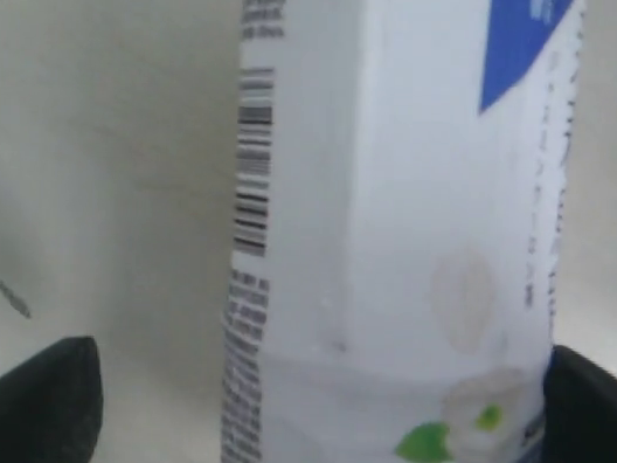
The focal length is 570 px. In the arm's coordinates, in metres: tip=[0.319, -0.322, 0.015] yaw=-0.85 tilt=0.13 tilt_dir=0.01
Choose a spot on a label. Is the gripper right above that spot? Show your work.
Label: pixel (389, 244)
Going straight down, the gripper lands at: (324, 382)
Offset right in the picture ≈ 0.007 m
Offset up in the picture ≈ 0.038 m
Picture right, in the arm's axes = (cos(yaw), sin(yaw)) = (cos(-0.85), sin(-0.85)) = (0.660, -0.751)
Picture up, in the arm's axes = (-sin(yaw), cos(yaw)) = (0.751, 0.660)
Move = offset right · picture right + offset up · picture up = 0.007 · (0.660, -0.751) + 0.038 · (0.751, 0.660) = (0.033, 0.020) m
Target = tip + move = (0.319, -0.322) + (0.033, 0.020) = (0.352, -0.302) m
Length of the move = √(0.033² + 0.020²) = 0.039 m
Lined up (within 0.02 m)? 0.039 ≥ 0.02, so no
